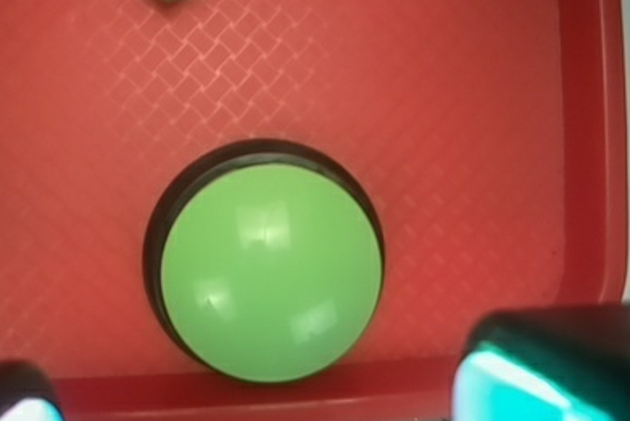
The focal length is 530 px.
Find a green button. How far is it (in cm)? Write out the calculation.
Position in the image: (269, 266)
Edge pixels: (264, 139), (264, 383)
Size in pixels = 383 - 139 = 244 px
Physical size ≈ 8.1 cm
Distance = focal length × physical size / size in pixels = 530 × 8.1 / 244 = 17.6 cm
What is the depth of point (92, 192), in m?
0.197
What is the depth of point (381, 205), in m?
0.209
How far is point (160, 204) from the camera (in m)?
0.181
